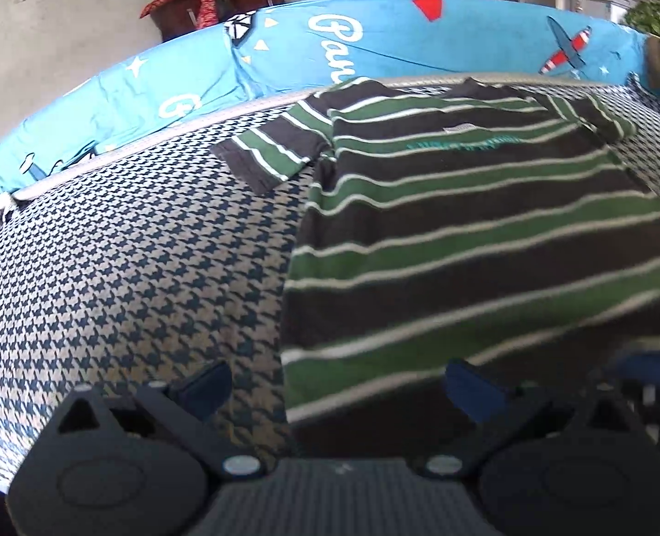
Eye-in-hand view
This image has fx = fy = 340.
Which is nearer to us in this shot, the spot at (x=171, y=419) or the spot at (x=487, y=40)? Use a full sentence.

The nearer to the camera, of the spot at (x=171, y=419) and the spot at (x=487, y=40), is the spot at (x=171, y=419).

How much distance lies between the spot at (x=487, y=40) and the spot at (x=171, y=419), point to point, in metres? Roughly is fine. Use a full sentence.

The distance of the spot at (x=487, y=40) from the spot at (x=171, y=419) is about 0.70m.

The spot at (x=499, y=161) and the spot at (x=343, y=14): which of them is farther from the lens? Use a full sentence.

Between the spot at (x=499, y=161) and the spot at (x=343, y=14), the more distant from the lens is the spot at (x=343, y=14).

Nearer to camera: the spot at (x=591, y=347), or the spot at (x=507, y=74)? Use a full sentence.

Depth-wise, of the spot at (x=591, y=347) and the spot at (x=507, y=74), the nearer is the spot at (x=591, y=347).

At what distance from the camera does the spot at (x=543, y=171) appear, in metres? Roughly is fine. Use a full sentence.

The distance from the camera to the spot at (x=543, y=171) comes out to 0.29m.

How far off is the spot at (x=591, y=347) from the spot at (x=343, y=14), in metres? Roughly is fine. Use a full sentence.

Measured point to point, the spot at (x=343, y=14) and the spot at (x=591, y=347) are 0.59m apart.

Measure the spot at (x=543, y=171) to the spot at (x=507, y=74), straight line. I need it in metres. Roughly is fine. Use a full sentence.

Measured in 3D, the distance from the spot at (x=543, y=171) to the spot at (x=507, y=74) is 0.36m.

